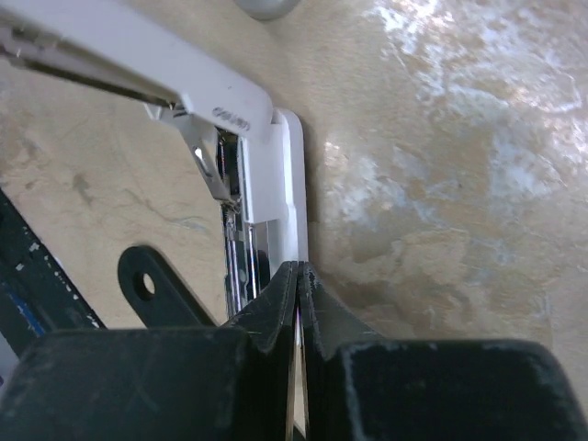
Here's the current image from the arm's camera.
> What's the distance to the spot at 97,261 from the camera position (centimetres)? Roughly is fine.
Around 24 centimetres.
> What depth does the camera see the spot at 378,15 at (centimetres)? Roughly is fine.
Maybe 13 centimetres.
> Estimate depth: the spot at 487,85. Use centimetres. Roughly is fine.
Around 12 centimetres.
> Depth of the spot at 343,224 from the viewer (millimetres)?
Looks like 155 millimetres.
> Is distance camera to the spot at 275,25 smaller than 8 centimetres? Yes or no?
No
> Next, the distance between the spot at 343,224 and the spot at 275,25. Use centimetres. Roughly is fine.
Approximately 9 centimetres.
